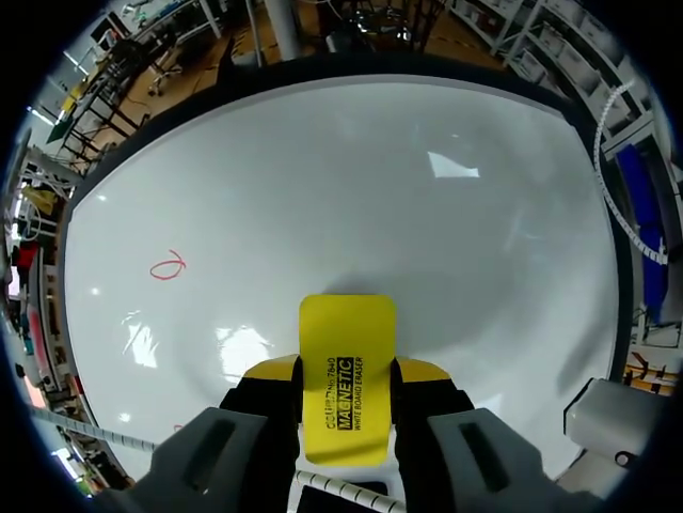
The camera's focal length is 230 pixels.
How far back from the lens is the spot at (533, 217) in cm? 13.8 centimeters
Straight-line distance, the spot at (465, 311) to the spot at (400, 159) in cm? 11.4 centimeters
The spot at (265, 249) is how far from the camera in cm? 14.1 centimeters
